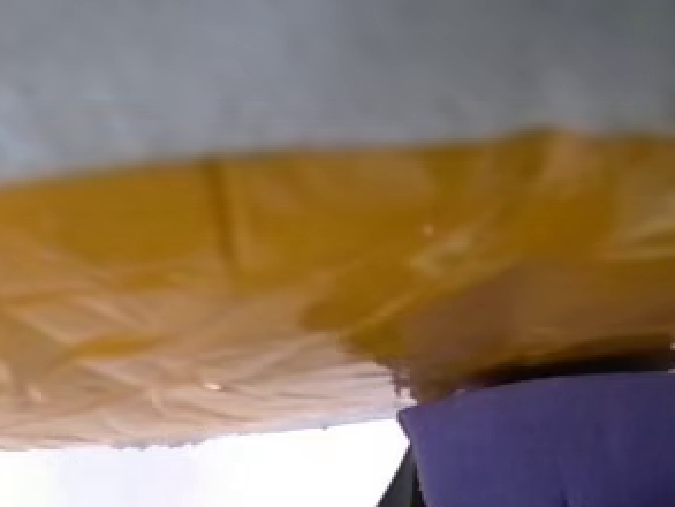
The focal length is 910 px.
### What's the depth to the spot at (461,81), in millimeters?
Looks like 45 mm.

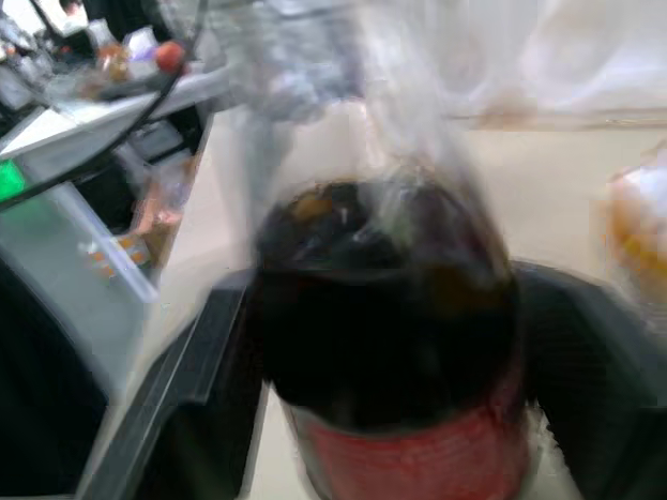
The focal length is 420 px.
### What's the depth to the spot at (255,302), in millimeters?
Looks like 74 mm.

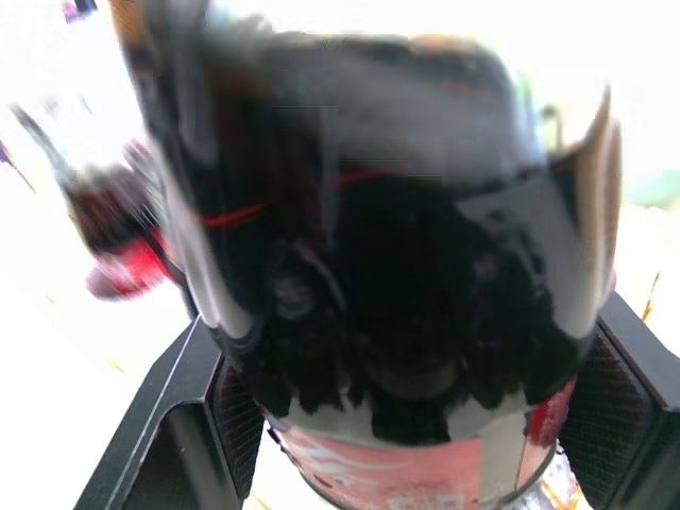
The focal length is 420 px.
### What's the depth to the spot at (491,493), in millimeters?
Looks like 66 mm.

